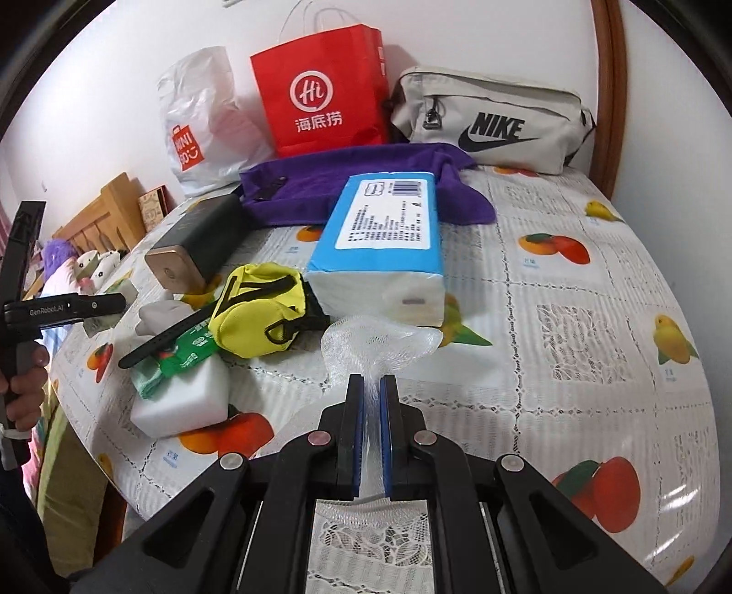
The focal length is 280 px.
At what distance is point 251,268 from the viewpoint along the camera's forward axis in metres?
0.245

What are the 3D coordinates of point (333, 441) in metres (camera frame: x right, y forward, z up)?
(-0.011, 0.073, -0.037)

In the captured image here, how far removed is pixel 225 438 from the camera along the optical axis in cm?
16.1

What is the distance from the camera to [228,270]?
0.296 meters

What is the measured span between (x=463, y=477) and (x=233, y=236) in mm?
346

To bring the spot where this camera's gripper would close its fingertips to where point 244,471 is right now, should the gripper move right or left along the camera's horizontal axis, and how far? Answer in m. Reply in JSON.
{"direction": "left", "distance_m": 0.034}

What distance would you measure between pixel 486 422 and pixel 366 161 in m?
0.447

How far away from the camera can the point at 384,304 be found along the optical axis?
0.630ft

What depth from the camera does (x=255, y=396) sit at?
0.599 ft

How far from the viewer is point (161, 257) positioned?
24.1 centimetres

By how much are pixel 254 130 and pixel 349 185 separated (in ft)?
1.315

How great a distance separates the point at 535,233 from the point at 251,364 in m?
0.311

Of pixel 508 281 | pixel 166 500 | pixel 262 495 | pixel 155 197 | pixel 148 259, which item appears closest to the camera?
pixel 262 495

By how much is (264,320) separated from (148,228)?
3.367 ft

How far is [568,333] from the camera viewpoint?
0.590 ft

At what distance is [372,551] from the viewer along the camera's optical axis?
10.9 centimetres

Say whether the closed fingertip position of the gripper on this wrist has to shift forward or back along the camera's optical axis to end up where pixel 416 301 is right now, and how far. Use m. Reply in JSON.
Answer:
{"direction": "forward", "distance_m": 0.056}

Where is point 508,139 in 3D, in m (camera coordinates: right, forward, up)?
(0.225, 0.364, 0.284)

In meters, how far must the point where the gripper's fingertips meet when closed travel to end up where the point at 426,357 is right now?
0.067

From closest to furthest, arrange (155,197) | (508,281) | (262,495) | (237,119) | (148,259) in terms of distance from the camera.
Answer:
(262,495) < (508,281) < (148,259) < (237,119) < (155,197)

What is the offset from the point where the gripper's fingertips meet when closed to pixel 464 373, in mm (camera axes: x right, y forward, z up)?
(59, 45, -5)

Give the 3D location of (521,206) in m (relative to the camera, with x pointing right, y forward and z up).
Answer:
(0.195, 0.312, 0.136)

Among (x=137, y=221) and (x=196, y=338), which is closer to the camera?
(x=196, y=338)

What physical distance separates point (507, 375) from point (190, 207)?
25.23 inches

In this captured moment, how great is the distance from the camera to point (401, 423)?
82mm

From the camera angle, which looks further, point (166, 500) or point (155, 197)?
point (155, 197)
